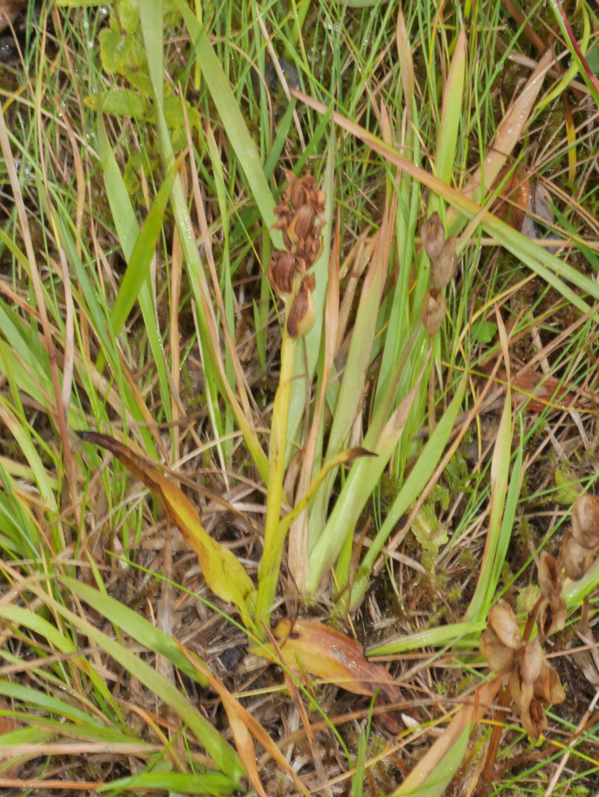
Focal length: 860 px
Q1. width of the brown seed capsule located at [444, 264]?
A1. Roughly 5 mm.

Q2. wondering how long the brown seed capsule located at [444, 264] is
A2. Roughly 11 mm.

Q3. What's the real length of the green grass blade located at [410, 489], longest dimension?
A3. Roughly 57 mm.

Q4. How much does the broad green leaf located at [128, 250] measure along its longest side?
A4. Roughly 71 mm.

